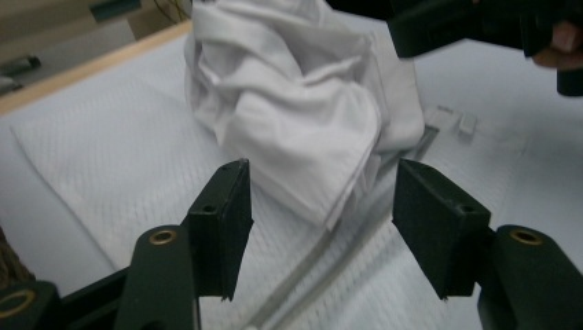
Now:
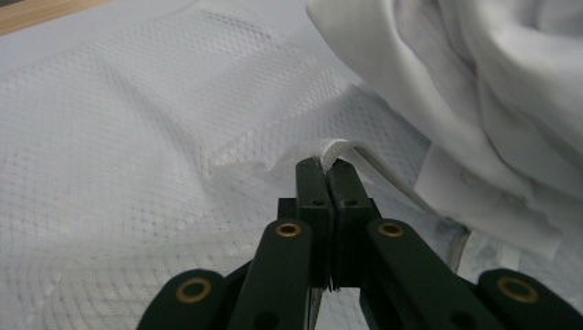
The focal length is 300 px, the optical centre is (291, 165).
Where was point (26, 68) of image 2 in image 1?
[101, 96]
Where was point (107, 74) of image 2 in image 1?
[155, 93]
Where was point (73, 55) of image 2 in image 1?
[131, 84]
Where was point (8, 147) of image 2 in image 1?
[95, 141]
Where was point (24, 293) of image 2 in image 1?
[114, 217]
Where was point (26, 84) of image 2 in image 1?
[102, 105]
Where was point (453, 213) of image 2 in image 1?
[406, 137]
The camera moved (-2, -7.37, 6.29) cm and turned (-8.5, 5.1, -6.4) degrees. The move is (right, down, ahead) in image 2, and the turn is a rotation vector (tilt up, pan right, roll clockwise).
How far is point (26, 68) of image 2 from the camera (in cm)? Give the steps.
Match in image 1: (101, 96)
Lens distortion: small
Corrected for the turn = (101, 96) rotated by (8.5, -5.1, 6.4) degrees = (62, 15)
Shift in y = 15 - 68 = -53 px
Pixels from centre = 15 - 165 = -150 px
Depth = (focal length * move down - pixels from centre * move ahead) / shift = (300 * (-7.37) - (-150) * 6.29) / (-53) = (-2211 - (-943.5)) / (-53) = -1267.5 / (-53) = 23.9 cm
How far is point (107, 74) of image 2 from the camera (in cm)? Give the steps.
Match in image 1: (155, 93)
Lens distortion: small
Corrected for the turn = (155, 93) rotated by (8.5, -5.1, 6.4) degrees = (125, 21)
Shift in y = 21 - 74 = -53 px
Pixels from centre = 21 - 165 = -144 px
Depth = (focal length * move down - pixels from centre * move ahead) / shift = (300 * (-7.37) - (-144) * 6.29) / (-53) = (-2211 - (-905.76)) / (-53) = -1305.24 / (-53) = 24.6 cm
